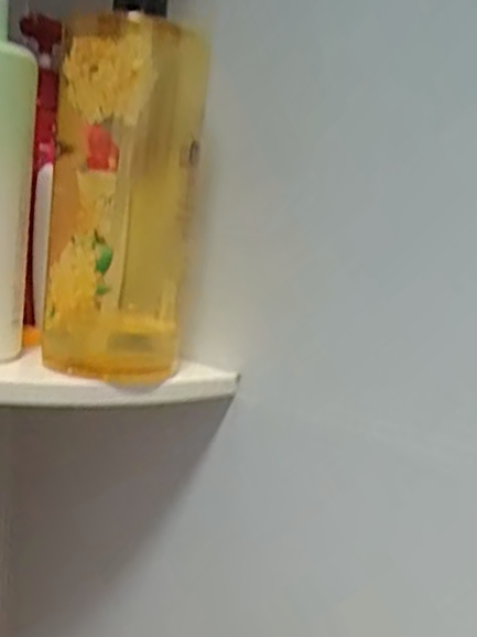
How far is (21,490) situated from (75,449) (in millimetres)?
59

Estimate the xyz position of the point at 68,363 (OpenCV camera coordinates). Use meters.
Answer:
(-0.112, 0.029, 0.506)

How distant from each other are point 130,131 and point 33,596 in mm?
372

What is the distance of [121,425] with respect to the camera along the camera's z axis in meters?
0.512

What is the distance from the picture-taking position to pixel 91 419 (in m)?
0.493

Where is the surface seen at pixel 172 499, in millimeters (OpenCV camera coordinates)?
(-51, 140, 587)

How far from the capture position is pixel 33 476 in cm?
52.5

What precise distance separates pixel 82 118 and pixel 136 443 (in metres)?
0.215

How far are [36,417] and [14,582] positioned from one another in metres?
0.197

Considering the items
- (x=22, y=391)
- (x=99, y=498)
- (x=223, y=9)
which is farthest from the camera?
(x=99, y=498)

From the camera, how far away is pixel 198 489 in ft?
1.923

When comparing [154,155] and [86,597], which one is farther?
[86,597]

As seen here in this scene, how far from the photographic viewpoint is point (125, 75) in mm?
465

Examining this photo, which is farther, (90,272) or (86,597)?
(86,597)

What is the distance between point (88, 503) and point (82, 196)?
22.9 centimetres

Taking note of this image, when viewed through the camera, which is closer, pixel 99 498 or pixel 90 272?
pixel 90 272

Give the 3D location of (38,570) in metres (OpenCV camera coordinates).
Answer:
(-0.160, 0.200, 0.592)

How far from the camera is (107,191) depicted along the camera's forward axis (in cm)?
52.3

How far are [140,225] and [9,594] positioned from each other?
0.314 meters

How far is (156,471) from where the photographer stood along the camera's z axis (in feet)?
1.847

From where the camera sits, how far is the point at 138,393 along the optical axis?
1.623ft

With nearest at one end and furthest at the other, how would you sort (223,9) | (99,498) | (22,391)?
(22,391), (223,9), (99,498)

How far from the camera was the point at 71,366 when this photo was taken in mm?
501
